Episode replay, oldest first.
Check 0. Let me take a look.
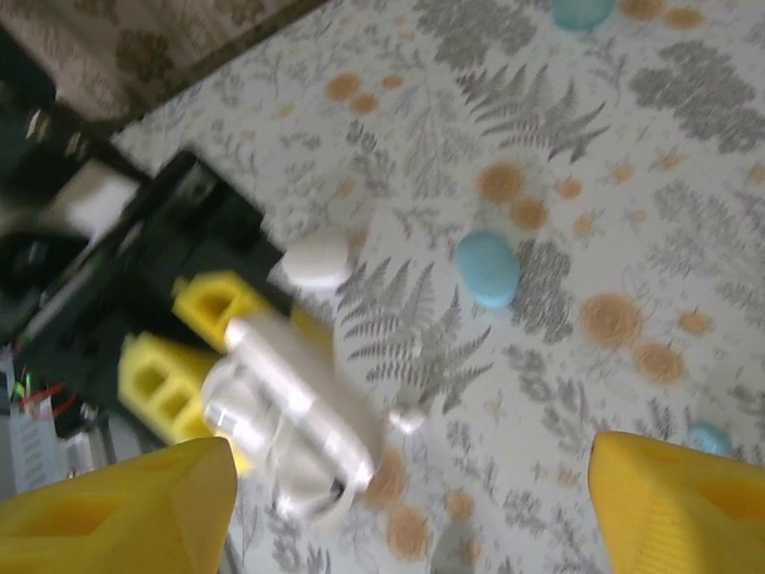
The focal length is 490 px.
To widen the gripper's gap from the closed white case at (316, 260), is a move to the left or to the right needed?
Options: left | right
right
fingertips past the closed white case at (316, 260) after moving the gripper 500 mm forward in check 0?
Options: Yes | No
Yes
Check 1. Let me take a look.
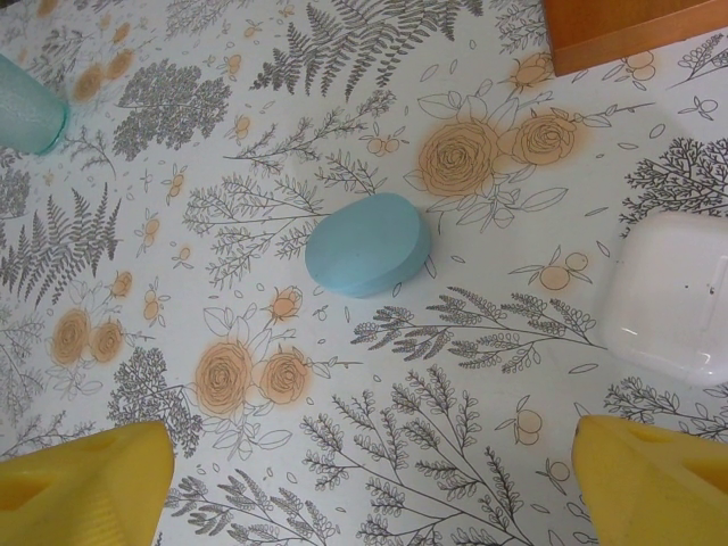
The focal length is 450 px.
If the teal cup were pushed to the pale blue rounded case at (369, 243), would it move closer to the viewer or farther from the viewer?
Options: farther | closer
closer
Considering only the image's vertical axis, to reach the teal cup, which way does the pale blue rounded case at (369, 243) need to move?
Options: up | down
up
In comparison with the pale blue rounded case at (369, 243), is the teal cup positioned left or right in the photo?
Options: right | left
left
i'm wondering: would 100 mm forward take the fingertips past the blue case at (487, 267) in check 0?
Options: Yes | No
No
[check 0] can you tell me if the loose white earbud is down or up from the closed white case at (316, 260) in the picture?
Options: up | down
down
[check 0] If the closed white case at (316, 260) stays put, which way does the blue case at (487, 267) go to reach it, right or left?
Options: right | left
left
